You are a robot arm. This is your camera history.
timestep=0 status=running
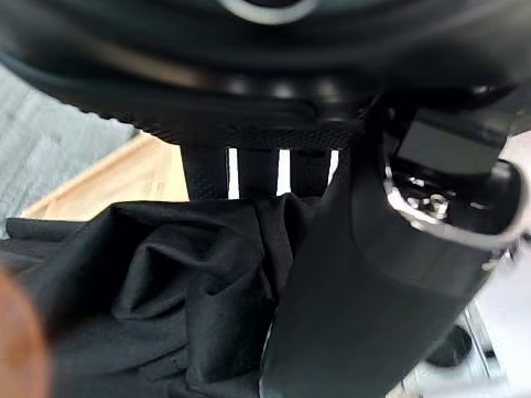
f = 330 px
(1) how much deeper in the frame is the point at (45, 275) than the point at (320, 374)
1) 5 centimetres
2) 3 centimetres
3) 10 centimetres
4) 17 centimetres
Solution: 2)
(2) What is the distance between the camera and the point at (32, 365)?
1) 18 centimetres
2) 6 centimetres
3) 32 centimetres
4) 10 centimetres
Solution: 4)
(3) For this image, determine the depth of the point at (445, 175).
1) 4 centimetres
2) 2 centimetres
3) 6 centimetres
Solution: 3)
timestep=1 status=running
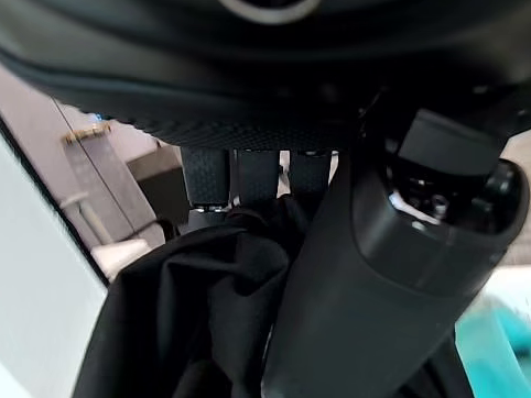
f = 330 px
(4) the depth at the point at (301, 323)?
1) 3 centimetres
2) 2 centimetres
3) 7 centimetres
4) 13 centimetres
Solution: 3)
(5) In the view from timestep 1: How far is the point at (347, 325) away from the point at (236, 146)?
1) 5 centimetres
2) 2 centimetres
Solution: 1)
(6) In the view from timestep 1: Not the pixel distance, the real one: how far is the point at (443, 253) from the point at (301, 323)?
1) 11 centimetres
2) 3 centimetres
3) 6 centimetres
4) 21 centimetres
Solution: 2)
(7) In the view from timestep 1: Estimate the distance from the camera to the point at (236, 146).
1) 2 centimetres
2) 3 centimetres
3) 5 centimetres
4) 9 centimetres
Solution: 4)
